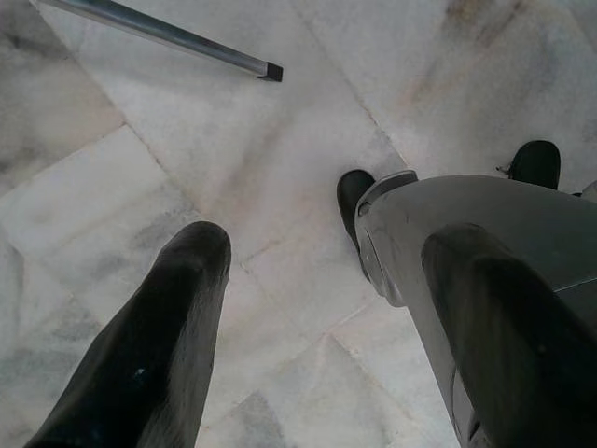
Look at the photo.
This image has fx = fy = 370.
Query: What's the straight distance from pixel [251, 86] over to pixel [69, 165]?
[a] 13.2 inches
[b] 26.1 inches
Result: a
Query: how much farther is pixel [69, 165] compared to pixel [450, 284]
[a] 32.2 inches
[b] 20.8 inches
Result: b
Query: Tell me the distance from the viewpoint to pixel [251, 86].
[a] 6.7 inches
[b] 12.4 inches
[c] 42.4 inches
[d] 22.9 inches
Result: d
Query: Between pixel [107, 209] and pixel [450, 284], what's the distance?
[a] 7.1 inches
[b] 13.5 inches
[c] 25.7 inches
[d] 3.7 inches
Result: c
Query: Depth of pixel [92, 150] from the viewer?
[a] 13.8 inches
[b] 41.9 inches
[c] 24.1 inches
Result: c
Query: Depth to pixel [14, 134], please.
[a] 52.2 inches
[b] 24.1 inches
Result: b
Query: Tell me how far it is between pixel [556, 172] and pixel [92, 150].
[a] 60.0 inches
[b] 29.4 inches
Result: b
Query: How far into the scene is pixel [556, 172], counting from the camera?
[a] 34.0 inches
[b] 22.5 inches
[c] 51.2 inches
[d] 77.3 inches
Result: b
